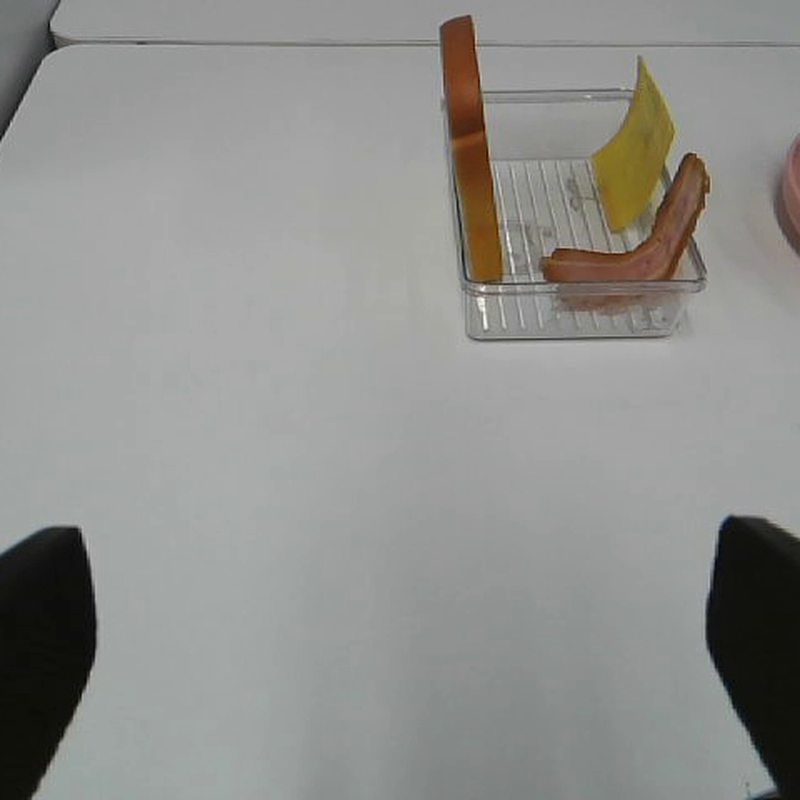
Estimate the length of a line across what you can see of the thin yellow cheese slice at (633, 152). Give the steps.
Physical size ≈ 8.3 cm
Opposite edges: (605, 214), (660, 93)
Size in the image = √((660 − 605)² + (214 − 93)²) = 133 px
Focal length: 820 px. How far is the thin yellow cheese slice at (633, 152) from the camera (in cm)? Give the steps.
Distance = focal length × physical size ÷ size in the image = 820 × 8.3 ÷ 133 = 51.2 cm
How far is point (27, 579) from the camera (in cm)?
10.1
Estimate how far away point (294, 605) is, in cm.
37.3
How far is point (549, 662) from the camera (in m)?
0.357
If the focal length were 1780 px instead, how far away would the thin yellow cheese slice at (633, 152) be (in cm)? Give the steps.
Distance = focal length × physical size ÷ size in the image = 1780 × 8.3 ÷ 133 = 111.1 cm
